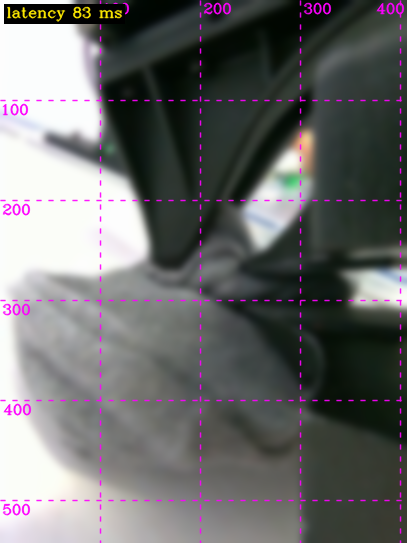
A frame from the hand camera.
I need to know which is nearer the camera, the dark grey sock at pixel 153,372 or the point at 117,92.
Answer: It's the dark grey sock at pixel 153,372.
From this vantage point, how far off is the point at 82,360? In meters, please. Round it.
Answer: 0.10 metres.
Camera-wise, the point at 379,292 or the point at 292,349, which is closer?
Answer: The point at 292,349 sits closer.
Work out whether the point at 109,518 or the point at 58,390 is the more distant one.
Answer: That would be the point at 58,390.
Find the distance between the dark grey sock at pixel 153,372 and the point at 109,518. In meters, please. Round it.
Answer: approx 0.04 metres
